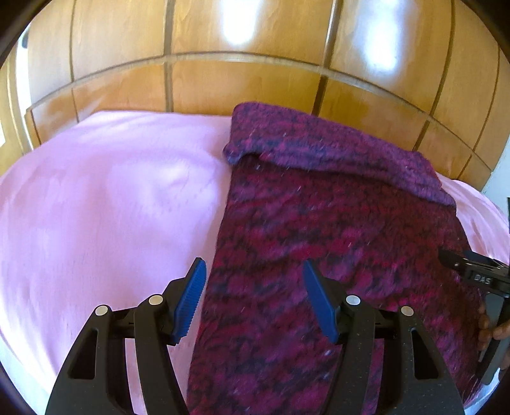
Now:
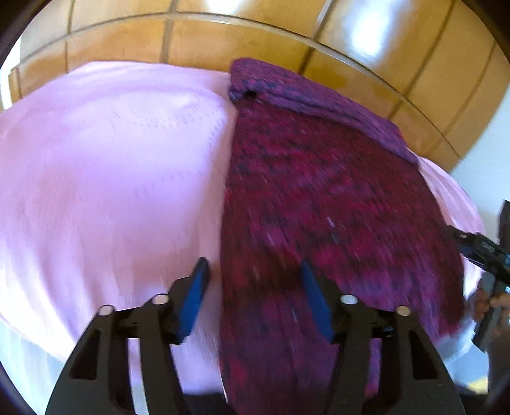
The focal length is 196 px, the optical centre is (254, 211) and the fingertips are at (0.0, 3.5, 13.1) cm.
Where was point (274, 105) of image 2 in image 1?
[278, 165]
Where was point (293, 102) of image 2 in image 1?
[302, 159]
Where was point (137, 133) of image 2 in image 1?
[120, 224]
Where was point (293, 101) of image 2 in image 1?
[301, 157]
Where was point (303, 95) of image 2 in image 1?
[313, 150]
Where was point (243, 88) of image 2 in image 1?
[239, 152]
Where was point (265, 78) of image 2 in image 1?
[267, 132]
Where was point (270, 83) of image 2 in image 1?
[271, 141]
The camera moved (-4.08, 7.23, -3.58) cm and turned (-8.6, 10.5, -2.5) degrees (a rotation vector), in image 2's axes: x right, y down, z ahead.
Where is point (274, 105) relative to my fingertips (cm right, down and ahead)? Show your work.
Match in image 1: (278, 165)
Lens distortion: too large to triangulate
Depth by eye ≈ 25.5 cm
Right of the camera ≈ 2.9 cm
Down from the camera ≈ -15.5 cm
From the fingertips = (right, down, depth) - fingertips = (2.9, -15.5, 25.5) - (0.0, 3.5, 13.1) = (2.9, -19.0, 12.4) cm
If I closed now, would that point be between the fingertips? no
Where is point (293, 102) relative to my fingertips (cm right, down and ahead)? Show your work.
Match in image 1: (302, 159)
Lens distortion: too large to triangulate
Depth by eye ≈ 25.6 cm
Right of the camera ≈ 5.9 cm
Down from the camera ≈ -16.2 cm
From the fingertips = (right, down, depth) - fingertips = (5.9, -16.2, 25.6) - (0.0, 3.5, 13.1) = (5.9, -19.7, 12.5) cm
If I closed now, would that point be between the fingertips? no
